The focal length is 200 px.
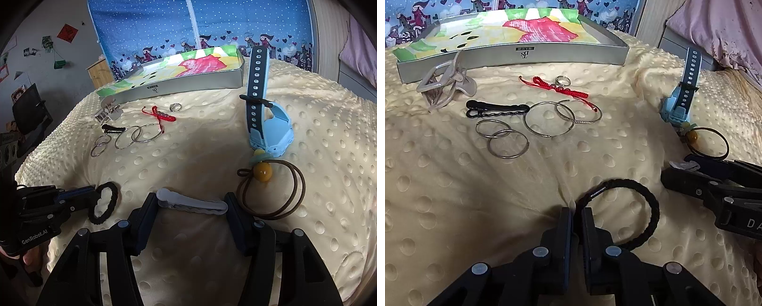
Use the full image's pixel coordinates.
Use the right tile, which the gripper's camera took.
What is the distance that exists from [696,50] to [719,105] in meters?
0.170

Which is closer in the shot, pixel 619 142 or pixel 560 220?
pixel 560 220

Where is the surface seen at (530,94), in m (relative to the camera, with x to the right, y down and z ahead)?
(-0.044, -0.060, 0.190)

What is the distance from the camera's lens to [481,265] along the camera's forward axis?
60mm

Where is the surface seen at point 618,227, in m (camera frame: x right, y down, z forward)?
(0.027, 0.045, 0.111)

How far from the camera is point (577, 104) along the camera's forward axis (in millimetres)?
198

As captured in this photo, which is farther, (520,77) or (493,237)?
(520,77)

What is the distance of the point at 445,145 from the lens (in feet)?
0.390

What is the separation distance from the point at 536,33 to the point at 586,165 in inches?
12.81

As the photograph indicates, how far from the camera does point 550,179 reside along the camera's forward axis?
12.0 cm

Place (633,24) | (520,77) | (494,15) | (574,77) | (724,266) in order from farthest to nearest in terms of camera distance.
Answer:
(633,24) → (494,15) → (574,77) → (520,77) → (724,266)

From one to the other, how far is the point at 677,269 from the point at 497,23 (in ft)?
1.612

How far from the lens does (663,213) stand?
4.94 inches

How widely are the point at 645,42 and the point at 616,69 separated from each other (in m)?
1.106

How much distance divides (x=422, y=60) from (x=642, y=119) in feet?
0.913

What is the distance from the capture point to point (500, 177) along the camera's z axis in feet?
0.371

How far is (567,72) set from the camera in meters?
0.255

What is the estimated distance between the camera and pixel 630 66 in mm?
295

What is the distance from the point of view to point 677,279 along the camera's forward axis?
0.171 ft

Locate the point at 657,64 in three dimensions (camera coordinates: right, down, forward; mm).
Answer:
(171, -183, 347)

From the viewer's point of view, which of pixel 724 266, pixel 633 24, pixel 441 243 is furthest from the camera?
pixel 633 24

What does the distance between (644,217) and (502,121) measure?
0.130m
